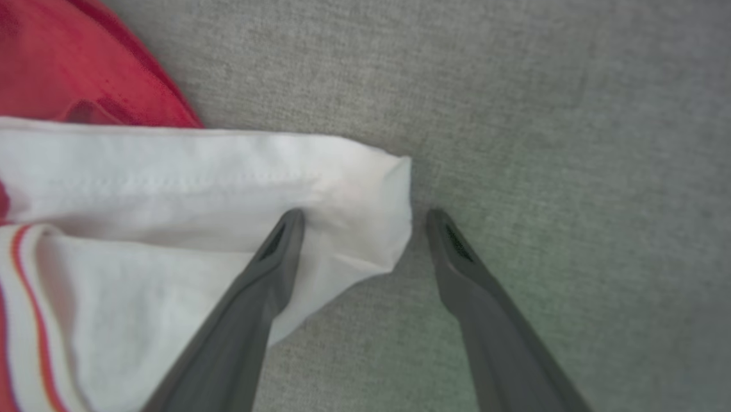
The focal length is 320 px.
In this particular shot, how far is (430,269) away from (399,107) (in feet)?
0.163

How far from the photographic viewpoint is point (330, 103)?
0.090 m

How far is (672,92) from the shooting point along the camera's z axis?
82mm

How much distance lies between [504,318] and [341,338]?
57 mm

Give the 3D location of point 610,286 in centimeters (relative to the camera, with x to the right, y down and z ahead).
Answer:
(7.5, 2.4, 9.4)

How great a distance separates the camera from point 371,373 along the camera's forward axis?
0.109 metres

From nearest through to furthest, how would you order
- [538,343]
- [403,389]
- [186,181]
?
[538,343]
[186,181]
[403,389]

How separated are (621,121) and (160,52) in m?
0.136

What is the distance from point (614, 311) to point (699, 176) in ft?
0.151

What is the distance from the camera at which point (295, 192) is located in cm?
9.3

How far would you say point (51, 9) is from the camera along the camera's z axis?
2.99 inches

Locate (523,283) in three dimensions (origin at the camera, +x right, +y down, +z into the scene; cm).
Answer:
(4.8, 2.4, 9.6)

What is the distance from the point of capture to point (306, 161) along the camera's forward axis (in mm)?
91

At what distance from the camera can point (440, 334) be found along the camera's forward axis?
102 millimetres

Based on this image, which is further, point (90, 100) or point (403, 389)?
point (403, 389)

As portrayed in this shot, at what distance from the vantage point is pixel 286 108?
91 mm

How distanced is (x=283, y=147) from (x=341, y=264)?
0.125 ft

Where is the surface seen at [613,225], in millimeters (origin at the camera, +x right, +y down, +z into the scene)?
(72, 6, 90)

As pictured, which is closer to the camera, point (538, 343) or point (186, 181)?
point (538, 343)

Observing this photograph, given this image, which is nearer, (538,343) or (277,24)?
(538,343)

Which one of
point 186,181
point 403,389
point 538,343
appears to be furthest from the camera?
point 403,389

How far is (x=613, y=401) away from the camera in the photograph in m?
0.103

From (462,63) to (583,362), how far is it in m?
0.102
